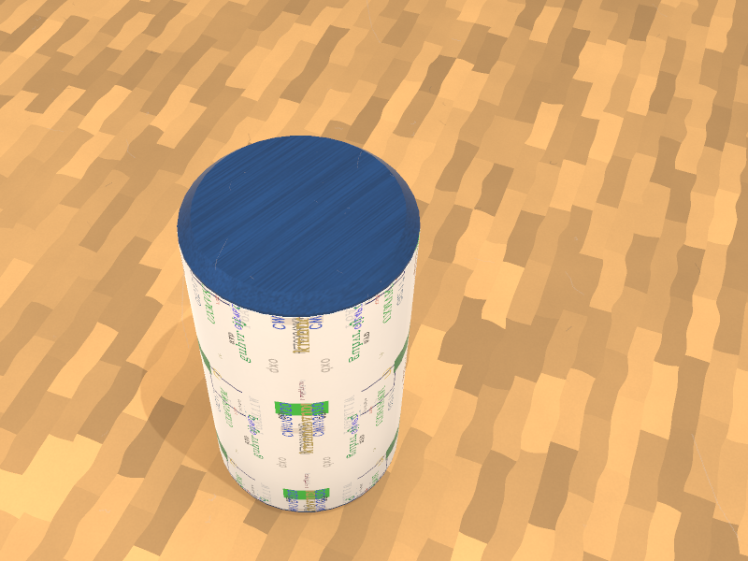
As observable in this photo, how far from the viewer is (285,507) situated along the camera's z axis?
12.40 inches

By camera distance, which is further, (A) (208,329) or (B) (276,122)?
(B) (276,122)

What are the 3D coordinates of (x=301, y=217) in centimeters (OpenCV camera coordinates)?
(-1.9, -1.7, 24.4)

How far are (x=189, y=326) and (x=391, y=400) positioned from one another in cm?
11.6

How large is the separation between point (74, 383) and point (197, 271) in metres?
0.142

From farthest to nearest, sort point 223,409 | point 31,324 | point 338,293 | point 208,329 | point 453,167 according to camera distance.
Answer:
1. point 453,167
2. point 31,324
3. point 223,409
4. point 208,329
5. point 338,293

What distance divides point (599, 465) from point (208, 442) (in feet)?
0.473

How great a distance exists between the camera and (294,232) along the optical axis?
24.1cm

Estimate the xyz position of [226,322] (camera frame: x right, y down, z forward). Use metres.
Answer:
(-0.039, 0.011, 0.240)

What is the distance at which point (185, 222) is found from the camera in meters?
0.244

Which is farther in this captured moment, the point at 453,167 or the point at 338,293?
the point at 453,167

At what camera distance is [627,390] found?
14.09 inches

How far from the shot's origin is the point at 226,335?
0.245 metres

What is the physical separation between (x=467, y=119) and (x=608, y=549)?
0.739 feet

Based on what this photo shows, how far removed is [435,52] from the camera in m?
0.489

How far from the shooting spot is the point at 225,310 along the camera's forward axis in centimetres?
23.6

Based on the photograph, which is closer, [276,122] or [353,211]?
[353,211]

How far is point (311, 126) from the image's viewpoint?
448mm

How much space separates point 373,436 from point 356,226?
0.082m

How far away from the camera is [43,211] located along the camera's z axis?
0.407m

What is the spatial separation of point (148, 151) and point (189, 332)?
0.110m

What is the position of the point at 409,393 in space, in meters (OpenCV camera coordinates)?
(0.014, 0.044, 0.354)

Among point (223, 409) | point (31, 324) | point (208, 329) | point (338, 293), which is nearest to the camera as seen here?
point (338, 293)
